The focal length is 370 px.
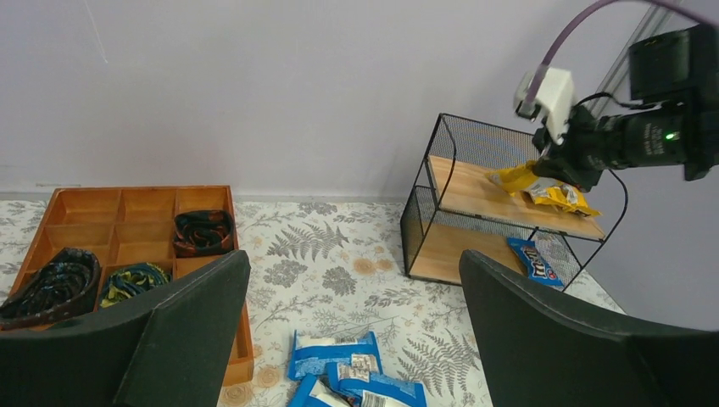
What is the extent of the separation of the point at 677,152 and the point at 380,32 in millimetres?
446

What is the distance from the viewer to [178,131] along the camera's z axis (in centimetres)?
61.6

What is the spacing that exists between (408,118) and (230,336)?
65.7cm

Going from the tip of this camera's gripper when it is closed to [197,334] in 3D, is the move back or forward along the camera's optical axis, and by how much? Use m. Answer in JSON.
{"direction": "back", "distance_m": 0.050}

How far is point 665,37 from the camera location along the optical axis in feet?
1.080

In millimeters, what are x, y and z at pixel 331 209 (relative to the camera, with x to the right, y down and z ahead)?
(-62, 5, 751)

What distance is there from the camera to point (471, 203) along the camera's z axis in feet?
1.889

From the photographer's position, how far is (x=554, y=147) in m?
0.412

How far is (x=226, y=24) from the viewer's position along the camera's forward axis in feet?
1.754

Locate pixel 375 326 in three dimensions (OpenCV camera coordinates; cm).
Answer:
(2.1, 18.2, 55.6)

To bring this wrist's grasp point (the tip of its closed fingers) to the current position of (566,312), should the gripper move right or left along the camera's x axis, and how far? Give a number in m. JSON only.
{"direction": "right", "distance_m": 0.048}

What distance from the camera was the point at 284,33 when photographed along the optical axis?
0.565 m

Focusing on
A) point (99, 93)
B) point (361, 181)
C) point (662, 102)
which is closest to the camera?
point (662, 102)

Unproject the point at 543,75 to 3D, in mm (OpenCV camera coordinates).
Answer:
(192, -140, 382)

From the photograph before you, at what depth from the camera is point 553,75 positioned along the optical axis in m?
0.382

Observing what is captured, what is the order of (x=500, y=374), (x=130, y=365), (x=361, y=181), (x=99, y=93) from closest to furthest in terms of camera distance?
(x=130, y=365)
(x=500, y=374)
(x=99, y=93)
(x=361, y=181)

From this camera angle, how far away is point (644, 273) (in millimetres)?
740

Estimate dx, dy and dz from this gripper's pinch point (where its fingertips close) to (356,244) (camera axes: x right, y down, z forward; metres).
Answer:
(-0.007, 0.051, 0.538)

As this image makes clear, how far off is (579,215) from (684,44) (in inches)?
13.48

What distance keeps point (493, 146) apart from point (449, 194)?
0.155 m

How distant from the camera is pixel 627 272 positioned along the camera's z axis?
0.773 metres

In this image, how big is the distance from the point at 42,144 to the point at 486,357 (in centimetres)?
72.8

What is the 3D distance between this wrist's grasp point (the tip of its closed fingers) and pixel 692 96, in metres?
0.368

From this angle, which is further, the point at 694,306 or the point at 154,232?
the point at 694,306

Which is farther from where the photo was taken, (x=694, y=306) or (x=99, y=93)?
(x=694, y=306)

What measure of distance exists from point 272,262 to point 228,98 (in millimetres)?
283

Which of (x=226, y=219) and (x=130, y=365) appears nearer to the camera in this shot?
(x=130, y=365)
